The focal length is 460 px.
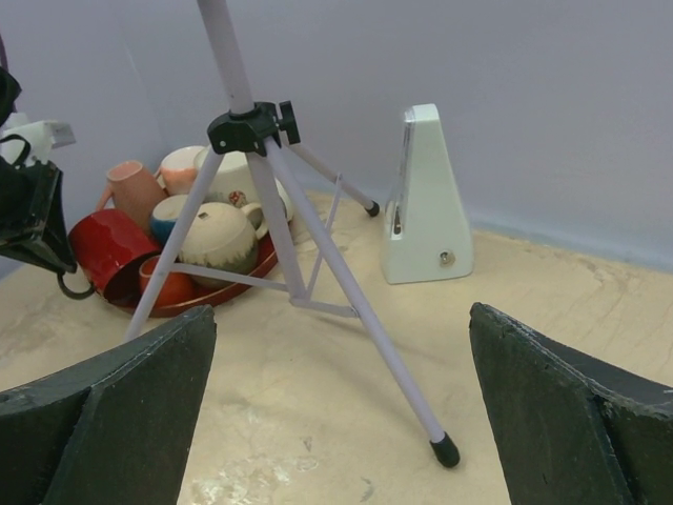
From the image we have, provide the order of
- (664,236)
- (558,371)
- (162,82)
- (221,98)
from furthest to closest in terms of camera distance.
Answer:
(162,82) → (221,98) → (664,236) → (558,371)

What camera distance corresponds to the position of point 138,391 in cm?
9.3

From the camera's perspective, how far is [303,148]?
43.9 cm

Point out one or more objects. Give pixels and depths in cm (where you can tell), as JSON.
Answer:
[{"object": "white mug", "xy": [226, 174]}, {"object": "cream mug", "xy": [217, 233], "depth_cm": 54.5}, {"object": "pink mug", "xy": [137, 185], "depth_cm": 64.9}, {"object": "white metronome", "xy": [426, 200], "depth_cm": 49.3}, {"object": "orange mug", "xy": [165, 286]}, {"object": "tripod", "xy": [252, 126], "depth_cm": 35.1}]

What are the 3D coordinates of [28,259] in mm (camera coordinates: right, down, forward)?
(-344, 8, 511)

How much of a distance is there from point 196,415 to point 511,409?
8.6cm

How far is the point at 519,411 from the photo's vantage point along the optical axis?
0.106m

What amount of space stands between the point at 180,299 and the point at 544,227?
47.4cm

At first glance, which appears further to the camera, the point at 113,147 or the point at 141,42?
the point at 113,147

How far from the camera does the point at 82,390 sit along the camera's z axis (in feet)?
0.254

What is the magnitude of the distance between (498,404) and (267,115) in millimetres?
301

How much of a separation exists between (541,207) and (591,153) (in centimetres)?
9.5

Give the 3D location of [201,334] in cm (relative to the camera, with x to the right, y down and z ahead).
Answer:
(-3.9, 2.4, 13.3)

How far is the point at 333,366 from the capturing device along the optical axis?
482mm

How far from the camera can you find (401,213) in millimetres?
522

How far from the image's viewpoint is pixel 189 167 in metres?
0.662

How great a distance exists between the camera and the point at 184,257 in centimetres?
55.6

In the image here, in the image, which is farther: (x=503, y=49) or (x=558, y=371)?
(x=503, y=49)
